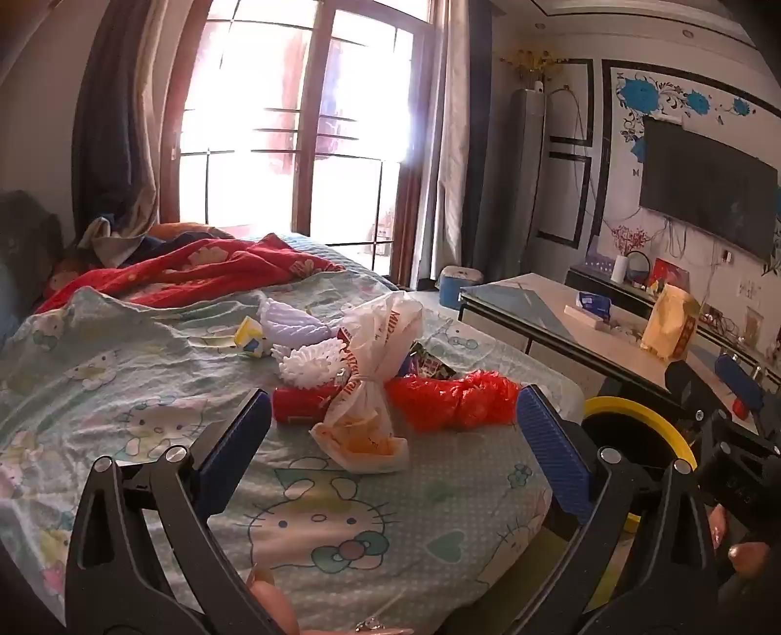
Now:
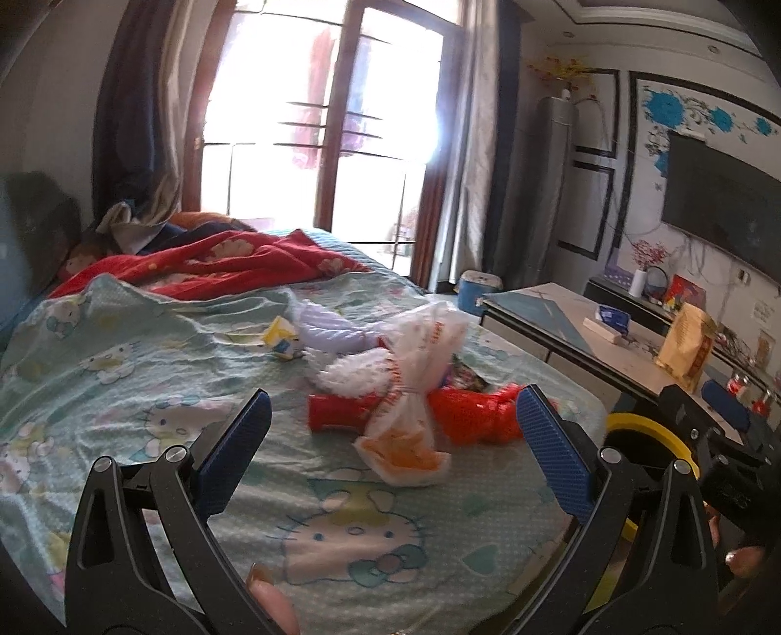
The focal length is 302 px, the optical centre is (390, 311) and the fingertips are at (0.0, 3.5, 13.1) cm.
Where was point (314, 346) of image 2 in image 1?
[281, 343]
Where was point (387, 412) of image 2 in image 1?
[344, 401]
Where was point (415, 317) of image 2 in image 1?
[371, 308]
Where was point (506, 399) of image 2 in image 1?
[470, 385]
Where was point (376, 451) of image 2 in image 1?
[331, 438]
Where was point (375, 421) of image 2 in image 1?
[332, 409]
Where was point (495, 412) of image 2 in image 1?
[457, 398]
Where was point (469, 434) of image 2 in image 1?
[431, 421]
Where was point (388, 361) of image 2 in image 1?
[343, 350]
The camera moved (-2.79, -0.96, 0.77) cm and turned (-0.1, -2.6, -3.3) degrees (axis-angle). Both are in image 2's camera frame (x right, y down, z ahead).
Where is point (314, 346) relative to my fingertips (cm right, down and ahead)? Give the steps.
In image 1: (281, 343)
Lens distortion: too large to triangulate
Depth ≈ 29.5 cm
Right of the camera ≈ -7.6 cm
Down from the camera ≈ 3.5 cm
From the fingertips = (right, down, depth) - fingertips = (-7.6, 3.5, 29.5) - (0.0, 3.5, 13.1) = (-7.6, 0.0, 16.4) cm
Between the fingers? no
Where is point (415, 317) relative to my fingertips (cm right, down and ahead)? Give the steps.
In image 1: (371, 308)
Lens distortion: small
Corrected for the turn = (371, 308) rotated by (0.1, 2.6, 3.3) degrees = (385, 307)
Disparity in x = 385 - 415 = -30 px
Pixels from centre = 385 - 390 = -5 px
Depth = (focal length * move right - pixels from centre * move ahead) / disparity = (302 * (-2.79) - (-5) * 0.77) / (-30) = (-842.58 - (-3.85)) / (-30) = -838.73 / (-30) = 28.0 cm
Right of the camera = (x - centre x) * depth / focal length = (415 - 390) * 28.0 / 302 = 2.3 cm
Down from the camera = (y - centre y) * depth / focal length = (317 - 311) * 28.0 / 302 = 0.6 cm
From the fingertips = (right, down, depth) - fingertips = (2.3, 0.6, 28.0) - (0.0, 3.5, 13.1) = (2.3, -2.9, 14.9) cm
Between the fingers? no
